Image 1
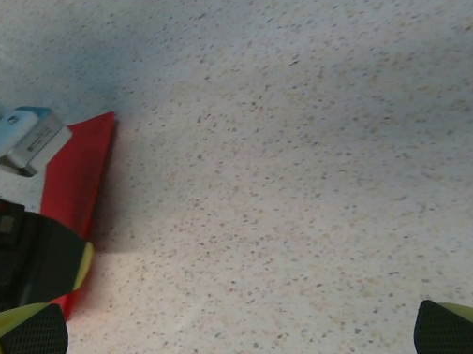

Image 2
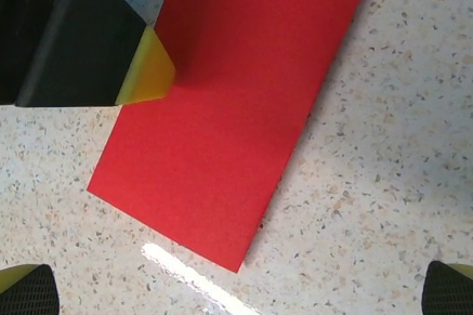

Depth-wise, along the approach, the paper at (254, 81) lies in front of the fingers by 141 mm.
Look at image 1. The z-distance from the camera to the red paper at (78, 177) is 341 mm.
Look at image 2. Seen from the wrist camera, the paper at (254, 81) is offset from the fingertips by 8 mm to the right.
